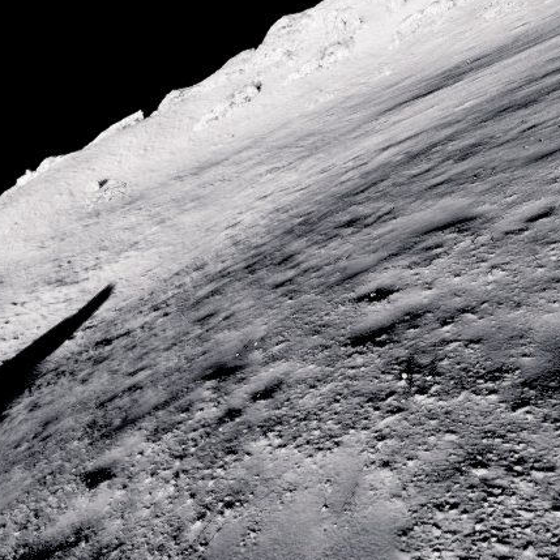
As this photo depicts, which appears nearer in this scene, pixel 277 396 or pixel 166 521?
pixel 166 521

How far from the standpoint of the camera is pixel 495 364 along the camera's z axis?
10.8 feet

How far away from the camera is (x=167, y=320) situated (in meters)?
12.9

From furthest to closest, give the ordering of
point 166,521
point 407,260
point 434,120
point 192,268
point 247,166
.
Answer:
point 247,166 → point 192,268 → point 434,120 → point 407,260 → point 166,521

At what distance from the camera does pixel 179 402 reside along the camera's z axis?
19.0 ft

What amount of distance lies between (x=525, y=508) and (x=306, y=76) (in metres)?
69.5

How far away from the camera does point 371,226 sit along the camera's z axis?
354 inches

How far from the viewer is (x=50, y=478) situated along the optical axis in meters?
5.91

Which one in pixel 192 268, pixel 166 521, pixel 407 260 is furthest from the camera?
pixel 192 268

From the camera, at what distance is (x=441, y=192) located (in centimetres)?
838

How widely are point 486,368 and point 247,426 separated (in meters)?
2.39

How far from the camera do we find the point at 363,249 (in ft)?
25.5

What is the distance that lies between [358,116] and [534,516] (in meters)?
37.6

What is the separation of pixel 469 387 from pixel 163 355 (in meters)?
7.09

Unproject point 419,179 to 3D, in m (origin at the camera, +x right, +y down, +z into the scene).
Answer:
(3.62, -2.60, 10.68)

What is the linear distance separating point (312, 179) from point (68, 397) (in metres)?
16.0

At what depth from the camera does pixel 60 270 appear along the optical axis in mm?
40355

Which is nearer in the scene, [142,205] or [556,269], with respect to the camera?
[556,269]

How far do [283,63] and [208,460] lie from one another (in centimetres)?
7454

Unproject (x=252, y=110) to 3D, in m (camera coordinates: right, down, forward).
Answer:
(-4.09, -26.10, 64.68)

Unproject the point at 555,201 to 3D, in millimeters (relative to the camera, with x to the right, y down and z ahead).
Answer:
(3646, -1038, 5386)

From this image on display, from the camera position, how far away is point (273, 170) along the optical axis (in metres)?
33.6

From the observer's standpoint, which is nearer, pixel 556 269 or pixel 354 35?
pixel 556 269
